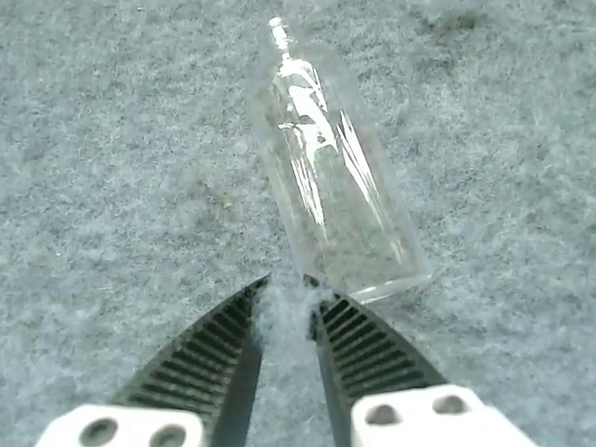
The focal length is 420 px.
Query: Please tell me whether the spot at pixel (473, 322) or the spot at pixel (65, 219) is farther from the camera. Tell me briefly.
Result: Probably the spot at pixel (65, 219).
Query: What's the z-distance of the bare bottle @ (331, 178) from the camera? Answer in a sentence.
Result: I'd say 0.171 m.
Query: Range to the spot at pixel (506, 317)? Tell me briefly.
Result: Looks like 0.154 m.
